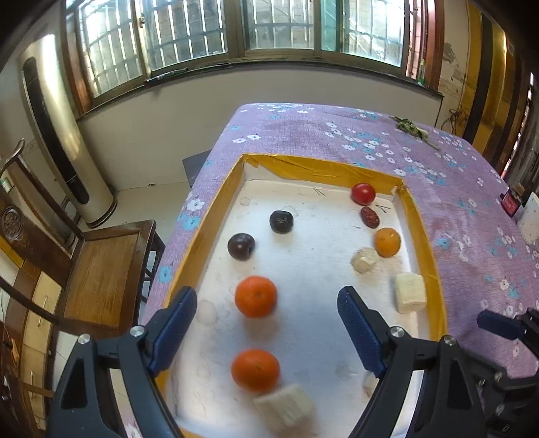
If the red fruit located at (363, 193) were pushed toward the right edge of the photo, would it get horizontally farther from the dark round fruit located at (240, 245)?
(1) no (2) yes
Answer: 2
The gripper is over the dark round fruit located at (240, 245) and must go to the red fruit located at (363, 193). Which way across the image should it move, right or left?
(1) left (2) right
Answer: 2
